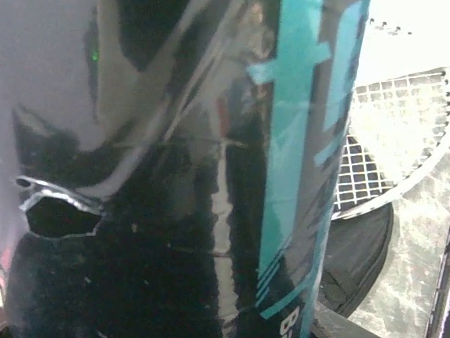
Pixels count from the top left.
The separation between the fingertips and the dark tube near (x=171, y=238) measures 0.090 m.
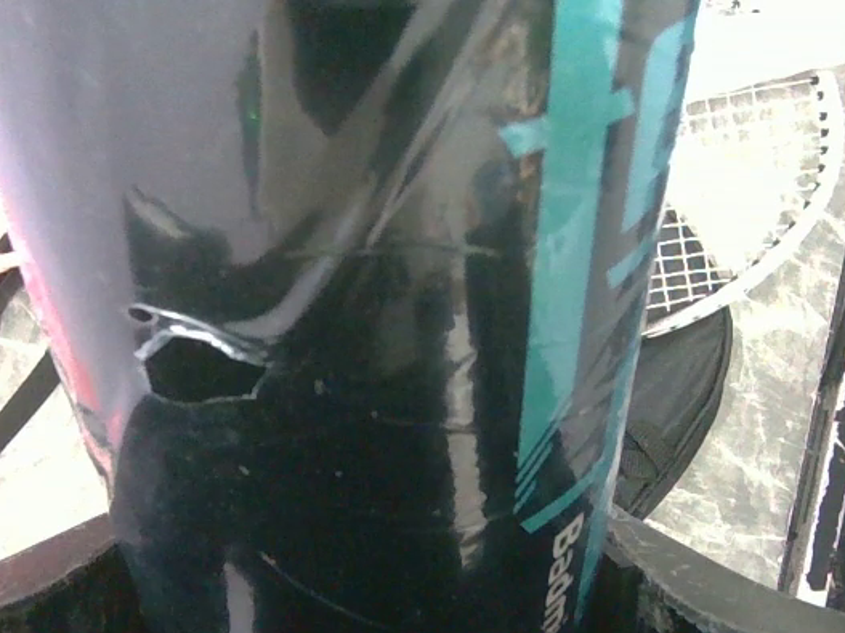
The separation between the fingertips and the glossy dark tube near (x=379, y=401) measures 0.089 m.
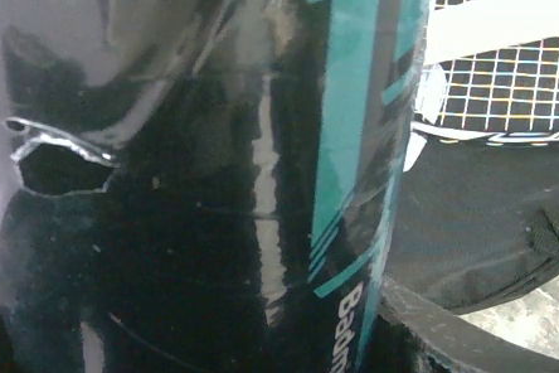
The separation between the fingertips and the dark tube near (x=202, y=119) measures 0.096 m.
